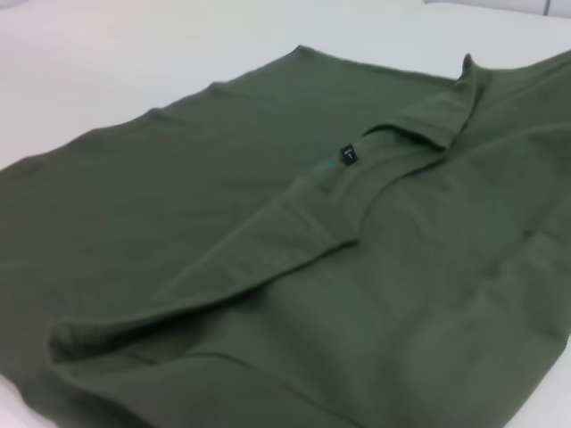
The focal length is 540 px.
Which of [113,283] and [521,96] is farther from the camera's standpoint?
[521,96]

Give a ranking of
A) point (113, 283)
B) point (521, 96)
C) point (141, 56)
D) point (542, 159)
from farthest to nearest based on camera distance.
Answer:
point (141, 56)
point (521, 96)
point (542, 159)
point (113, 283)

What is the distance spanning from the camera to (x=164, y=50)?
0.73 meters

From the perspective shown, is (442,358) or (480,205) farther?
(480,205)

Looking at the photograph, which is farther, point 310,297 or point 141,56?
point 141,56

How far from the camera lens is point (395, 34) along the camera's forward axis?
76.7 cm

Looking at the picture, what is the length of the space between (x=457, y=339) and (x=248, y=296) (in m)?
0.11

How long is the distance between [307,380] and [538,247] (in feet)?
0.59

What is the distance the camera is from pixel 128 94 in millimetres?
602

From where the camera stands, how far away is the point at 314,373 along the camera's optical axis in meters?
0.26

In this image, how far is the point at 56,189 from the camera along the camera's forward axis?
1.414 feet

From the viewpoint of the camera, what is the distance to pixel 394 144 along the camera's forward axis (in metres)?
0.45

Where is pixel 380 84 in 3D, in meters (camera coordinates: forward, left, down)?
(0.602, -0.111, -0.147)

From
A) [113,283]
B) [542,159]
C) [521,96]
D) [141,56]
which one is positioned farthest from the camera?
[141,56]

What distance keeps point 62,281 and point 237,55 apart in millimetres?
457

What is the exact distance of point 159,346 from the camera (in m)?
0.29

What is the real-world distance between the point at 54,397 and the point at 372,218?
0.22 meters

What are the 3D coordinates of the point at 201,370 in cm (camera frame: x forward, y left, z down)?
(26.1, 3.7, 7.3)

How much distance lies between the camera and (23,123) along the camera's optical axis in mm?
545

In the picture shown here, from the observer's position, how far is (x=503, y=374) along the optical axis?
265 mm

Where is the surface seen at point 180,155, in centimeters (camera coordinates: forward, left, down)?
(47.6, 8.6, -5.4)

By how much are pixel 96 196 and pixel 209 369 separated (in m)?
0.21

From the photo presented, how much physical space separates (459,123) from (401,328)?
25.7 centimetres
